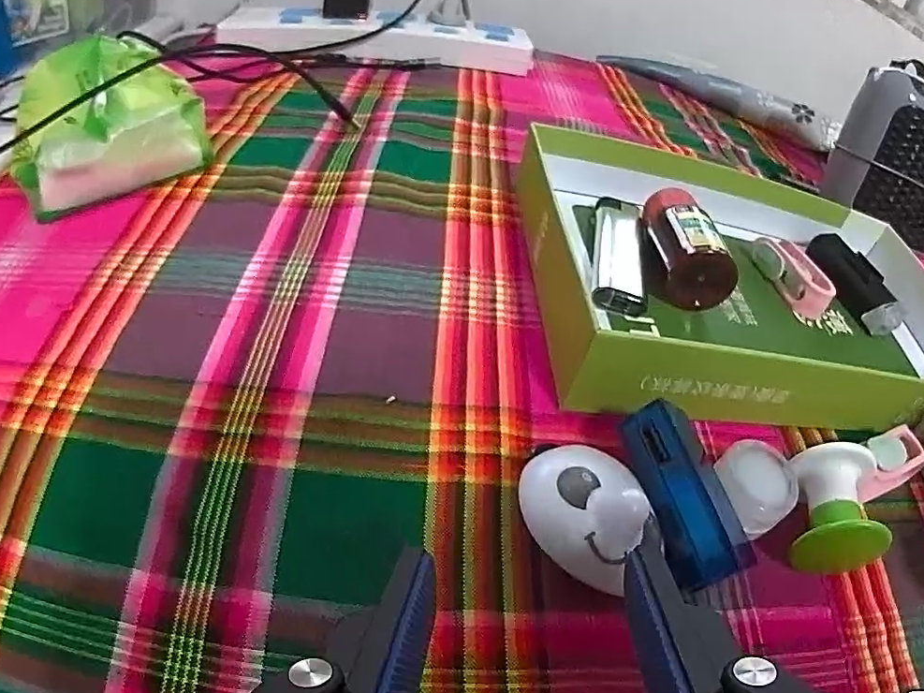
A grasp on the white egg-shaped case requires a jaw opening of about 3.2 centimeters.
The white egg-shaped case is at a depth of 13.4 centimeters.
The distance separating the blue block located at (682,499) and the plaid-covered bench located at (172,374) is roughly 15.5 centimeters.
